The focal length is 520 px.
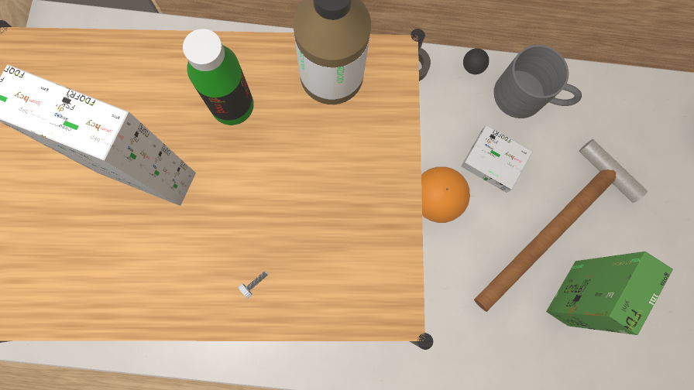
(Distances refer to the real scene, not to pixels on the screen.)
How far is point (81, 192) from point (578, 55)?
4.367 ft

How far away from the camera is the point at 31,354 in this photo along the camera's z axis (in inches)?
28.43

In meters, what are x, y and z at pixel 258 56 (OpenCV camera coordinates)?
(-0.093, -0.144, 0.540)

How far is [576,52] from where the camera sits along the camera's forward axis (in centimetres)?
140.1

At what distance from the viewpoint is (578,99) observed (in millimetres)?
759

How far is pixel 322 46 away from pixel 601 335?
607mm

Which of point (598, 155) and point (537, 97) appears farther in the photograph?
point (598, 155)

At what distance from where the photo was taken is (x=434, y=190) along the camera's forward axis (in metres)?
0.711

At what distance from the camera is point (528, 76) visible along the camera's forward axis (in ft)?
2.696

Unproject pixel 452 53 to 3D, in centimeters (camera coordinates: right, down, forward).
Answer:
(17.0, -22.7, 83.0)

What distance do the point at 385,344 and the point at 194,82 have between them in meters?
0.471

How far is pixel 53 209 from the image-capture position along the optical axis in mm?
503

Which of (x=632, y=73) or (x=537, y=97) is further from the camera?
(x=632, y=73)

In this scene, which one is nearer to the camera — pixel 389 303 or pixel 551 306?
pixel 389 303

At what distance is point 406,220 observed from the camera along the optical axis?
0.512m

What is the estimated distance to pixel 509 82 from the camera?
0.751 meters

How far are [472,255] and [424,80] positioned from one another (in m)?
0.285
